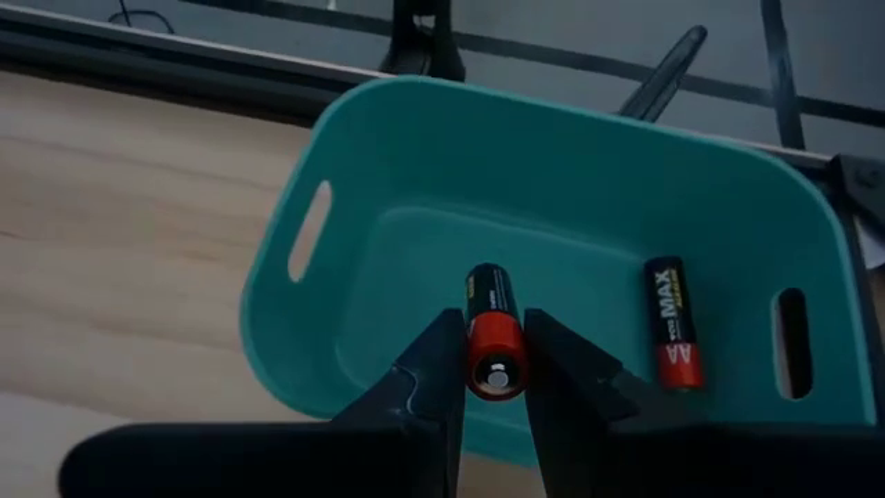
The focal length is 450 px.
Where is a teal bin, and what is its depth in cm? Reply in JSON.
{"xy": [477, 174], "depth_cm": 17.4}
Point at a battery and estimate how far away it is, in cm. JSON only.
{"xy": [681, 374], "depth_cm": 15.5}
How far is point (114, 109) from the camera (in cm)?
21.0
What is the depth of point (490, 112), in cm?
14.7
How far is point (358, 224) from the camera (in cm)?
17.3
